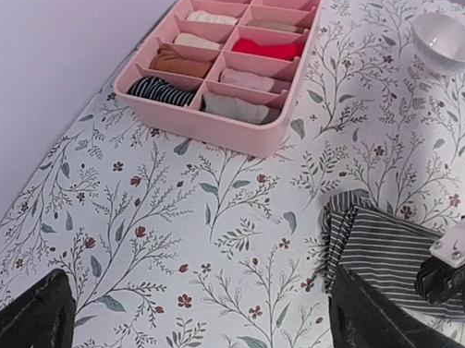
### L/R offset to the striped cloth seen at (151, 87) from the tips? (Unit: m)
Roughly 0.071 m to the left.

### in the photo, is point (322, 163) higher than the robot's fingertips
Yes.

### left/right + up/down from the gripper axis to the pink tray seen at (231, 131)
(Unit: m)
Move the gripper 0.034 m to the right and 0.068 m down.

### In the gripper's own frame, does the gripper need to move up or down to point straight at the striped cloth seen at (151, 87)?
It's down.

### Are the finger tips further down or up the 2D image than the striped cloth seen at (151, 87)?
In the 2D image, the finger tips appear further down.

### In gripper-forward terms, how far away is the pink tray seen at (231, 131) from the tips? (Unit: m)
Roughly 0.263 m ahead of the tips.

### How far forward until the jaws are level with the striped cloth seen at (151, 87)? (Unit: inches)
Roughly 13.9 in.

